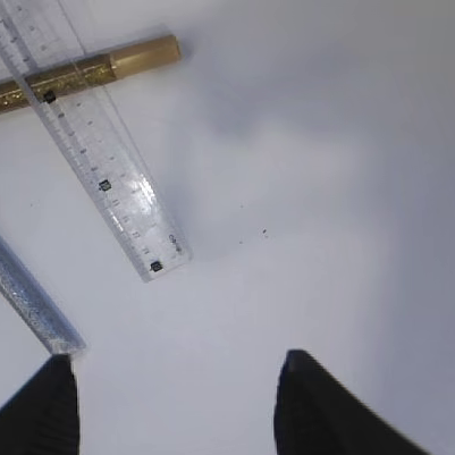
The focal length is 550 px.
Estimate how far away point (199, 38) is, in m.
0.27
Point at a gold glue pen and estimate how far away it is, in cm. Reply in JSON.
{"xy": [101, 68], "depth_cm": 26.8}
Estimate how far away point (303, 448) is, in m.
0.10
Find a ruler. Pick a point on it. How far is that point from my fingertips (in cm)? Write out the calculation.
Where the fingertips would meet: at (172, 368), depth: about 12.1 cm
Ruler: at (31, 33), depth: about 27.4 cm
Ahead = object depth - fingertip depth = 27.4 - 12.1 = 15.3 cm
Right of the fingertips: about -7.1 cm
Down from the fingertips: about -13.2 cm
Straight-line distance = sqrt(ahead^2 + right^2 + down^2) = sqrt(15.3^2 + (-7.1)^2 + (-13.2)^2) = 21.4 cm
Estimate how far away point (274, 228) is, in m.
0.28
